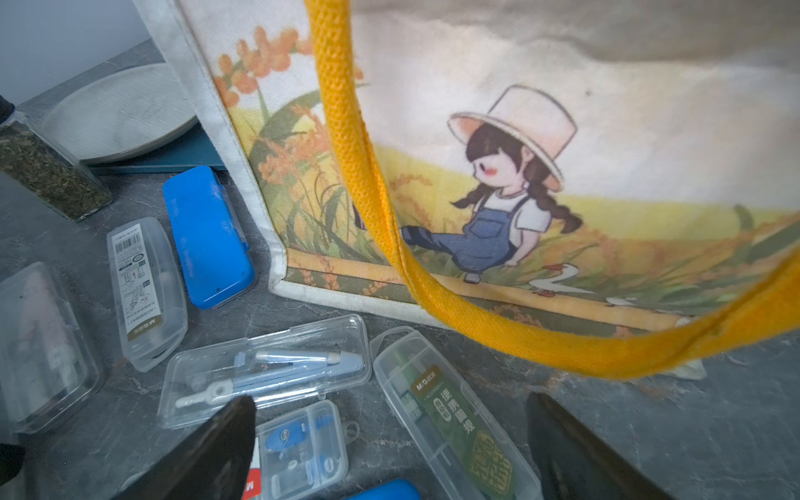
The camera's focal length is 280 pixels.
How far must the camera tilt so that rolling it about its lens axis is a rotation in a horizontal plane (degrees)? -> 33
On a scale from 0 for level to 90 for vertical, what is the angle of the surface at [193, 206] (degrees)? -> 2
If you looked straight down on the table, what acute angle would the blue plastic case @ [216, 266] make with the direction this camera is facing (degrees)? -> 33
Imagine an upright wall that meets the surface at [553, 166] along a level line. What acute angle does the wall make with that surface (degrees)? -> 11
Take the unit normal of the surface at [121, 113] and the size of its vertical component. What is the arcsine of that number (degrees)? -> 87
